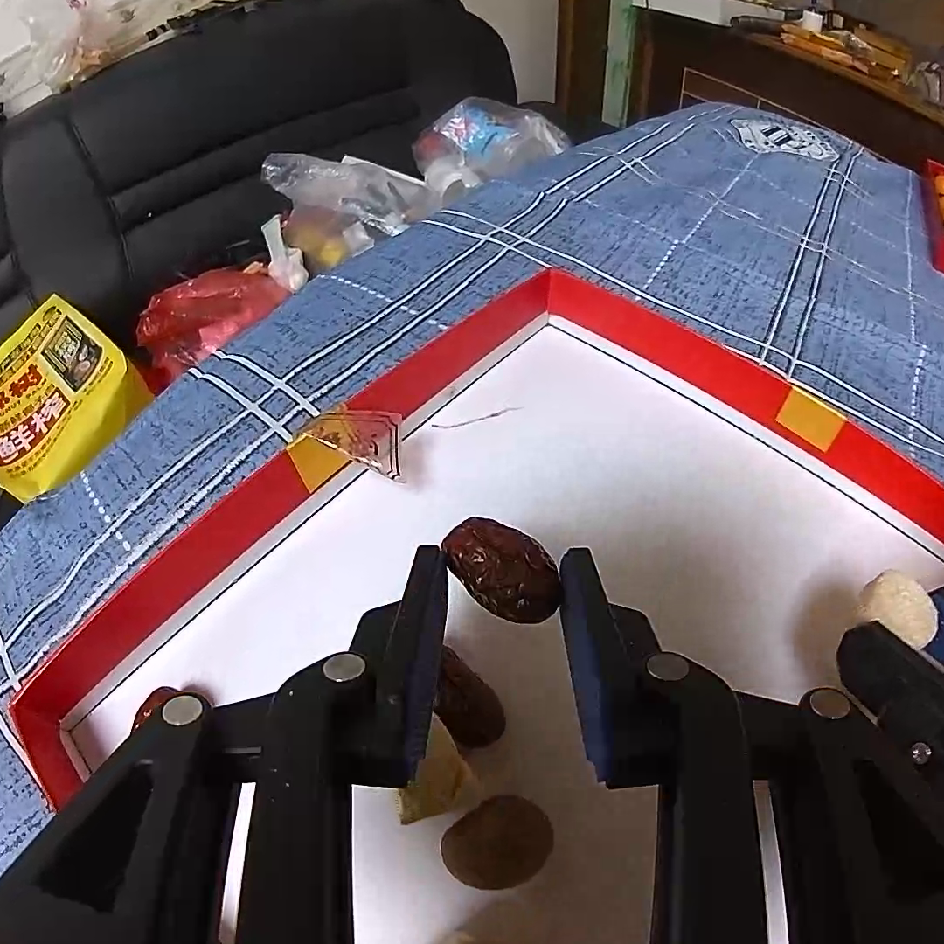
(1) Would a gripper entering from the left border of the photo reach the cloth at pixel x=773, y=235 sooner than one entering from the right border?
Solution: No.
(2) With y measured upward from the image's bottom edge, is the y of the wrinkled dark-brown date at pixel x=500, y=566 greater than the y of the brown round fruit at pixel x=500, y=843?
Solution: Yes.
